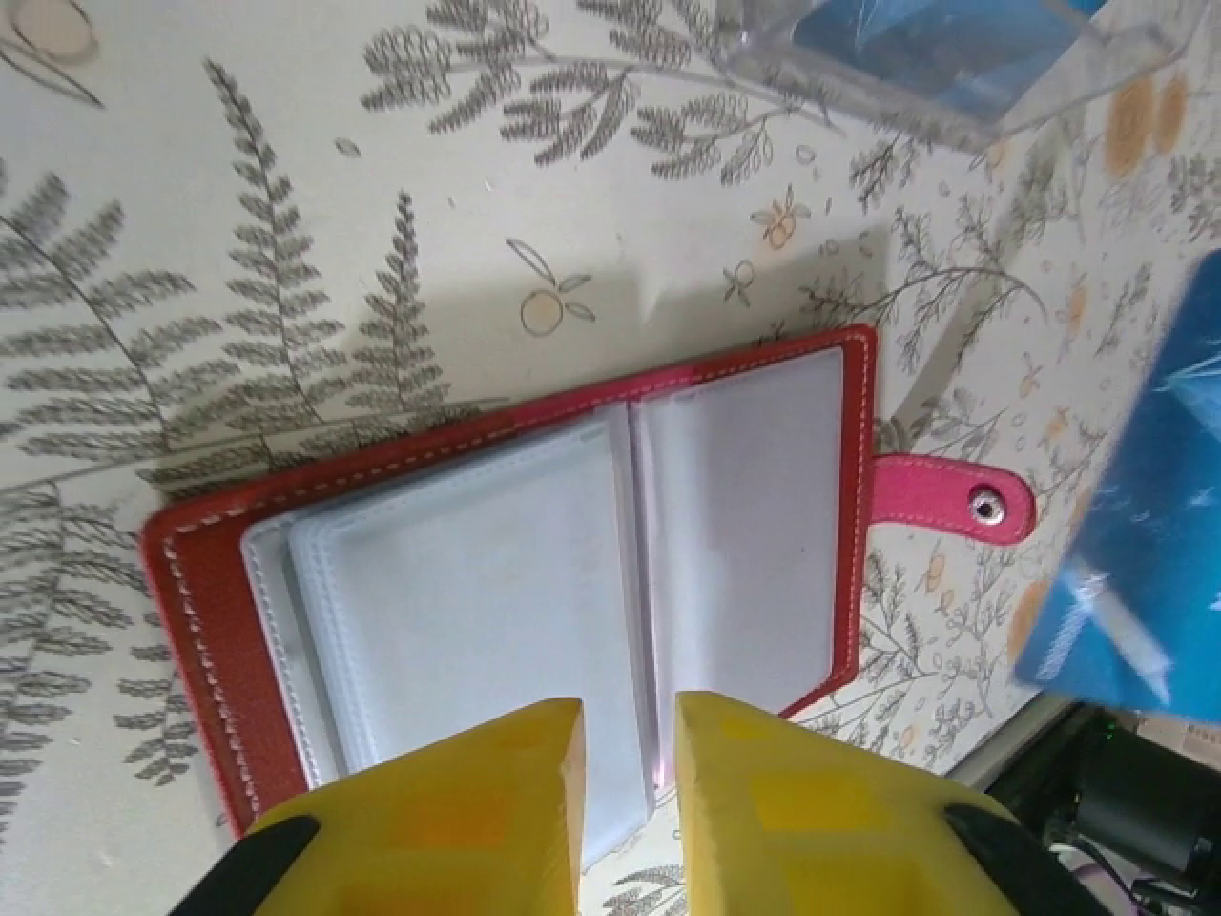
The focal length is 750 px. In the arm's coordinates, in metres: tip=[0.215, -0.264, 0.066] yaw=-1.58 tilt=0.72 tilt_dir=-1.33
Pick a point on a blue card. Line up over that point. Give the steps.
Blue card: at (1139, 544)
Going straight down, the gripper lands at: (472, 616)
Error right in the image ≈ 0.079 m
Error up in the image ≈ 0.012 m
Image right, in the arm's axes = (cos(yaw), sin(yaw)) = (cos(-1.58), sin(-1.58)) = (-0.009, -1.000)
Image up, in the arm's axes = (-sin(yaw), cos(yaw)) = (1.000, -0.009)
Move = error right × image right + error up × image up = 0.079 × (-0.009, -1.000) + 0.012 × (1.000, -0.009) = (0.011, -0.079) m
Goal = tip + move = (0.215, -0.264) + (0.011, -0.079) = (0.226, -0.343) m
Distance to move = √(0.011² + (-0.079)²) = 0.080 m
Lined up to begin with (within 0.02 m)? 0.080 ≥ 0.02, so no
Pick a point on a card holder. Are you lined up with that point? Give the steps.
Card holder: at (195, 630)
Going straight down, the gripper lands at: (472, 616)
Error right in the image ≈ -0.039 m
Error up in the image ≈ 0.009 m
Image right, in the arm's axes = (cos(yaw), sin(yaw)) = (cos(-1.58), sin(-1.58)) = (-0.009, -1.000)
Image up, in the arm's axes = (-sin(yaw), cos(yaw)) = (1.000, -0.009)
Move = error right × image right + error up × image up = -0.039 × (-0.009, -1.000) + 0.009 × (1.000, -0.009) = (0.009, 0.039) m
Goal = tip + move = (0.215, -0.264) + (0.009, 0.039) = (0.224, -0.225) m
Distance to move = √(0.009² + 0.039²) = 0.040 m
Lined up (within 0.02 m)? 0.040 ≥ 0.02, so no
